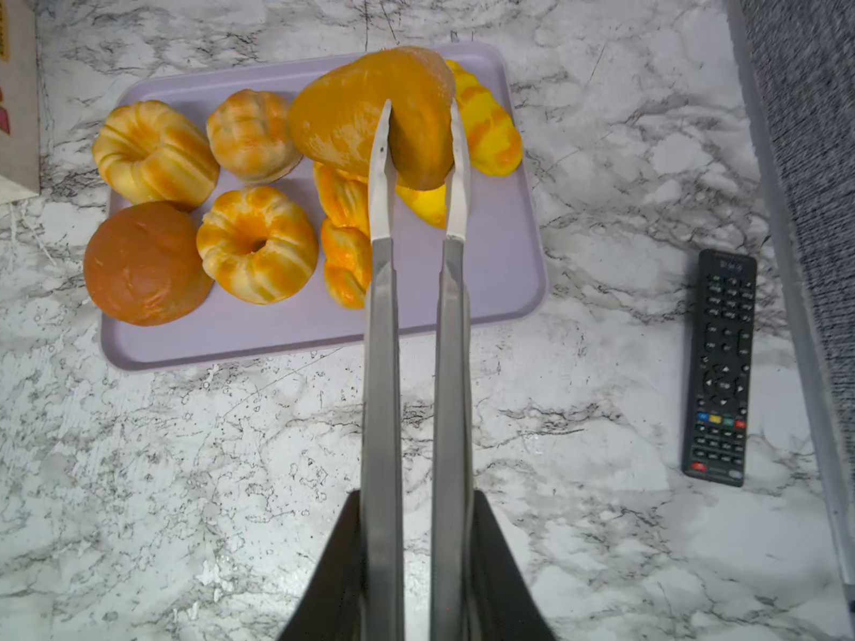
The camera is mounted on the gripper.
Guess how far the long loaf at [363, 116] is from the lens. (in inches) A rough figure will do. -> 6 in
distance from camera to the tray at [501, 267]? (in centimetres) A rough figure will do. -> 32 cm
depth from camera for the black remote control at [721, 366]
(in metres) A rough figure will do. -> 0.29 m
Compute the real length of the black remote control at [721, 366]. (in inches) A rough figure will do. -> 7 in
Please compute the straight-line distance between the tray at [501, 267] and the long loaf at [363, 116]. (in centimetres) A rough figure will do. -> 19 cm
